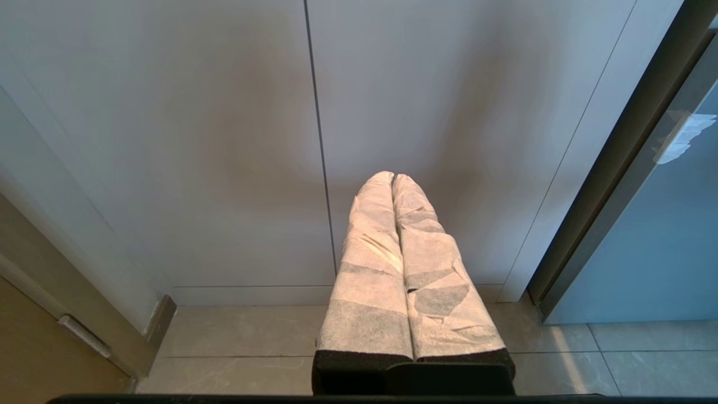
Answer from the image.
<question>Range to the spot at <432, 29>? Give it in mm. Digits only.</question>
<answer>524</answer>
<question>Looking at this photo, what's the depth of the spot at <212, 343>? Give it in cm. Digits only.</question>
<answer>103.1</answer>
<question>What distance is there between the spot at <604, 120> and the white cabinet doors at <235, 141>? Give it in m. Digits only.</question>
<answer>0.662</answer>
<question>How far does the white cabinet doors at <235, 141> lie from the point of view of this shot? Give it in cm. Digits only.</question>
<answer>66.3</answer>
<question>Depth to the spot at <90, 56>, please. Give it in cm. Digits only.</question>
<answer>54.4</answer>
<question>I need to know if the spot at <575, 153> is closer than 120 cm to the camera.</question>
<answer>yes</answer>
